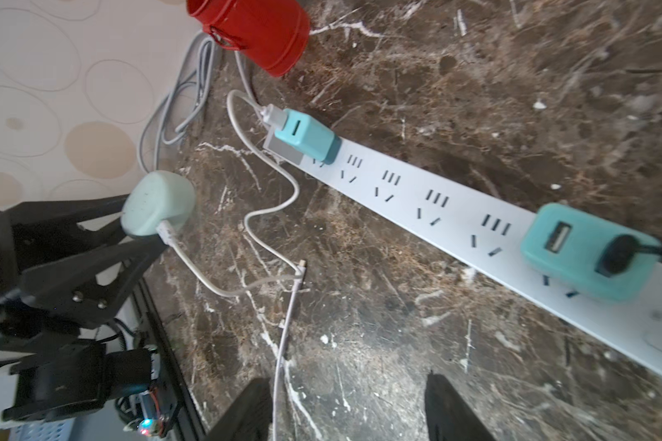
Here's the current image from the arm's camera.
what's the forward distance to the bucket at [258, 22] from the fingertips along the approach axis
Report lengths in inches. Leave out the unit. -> 12.9
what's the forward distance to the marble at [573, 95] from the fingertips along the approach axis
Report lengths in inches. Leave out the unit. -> 5.6
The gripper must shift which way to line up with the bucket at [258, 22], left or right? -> left
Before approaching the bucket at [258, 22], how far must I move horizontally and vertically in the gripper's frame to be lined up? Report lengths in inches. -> 4.2 to the left and 5.8 up
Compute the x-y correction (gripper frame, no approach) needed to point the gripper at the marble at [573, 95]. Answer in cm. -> 14.9 to the right and 8.2 up
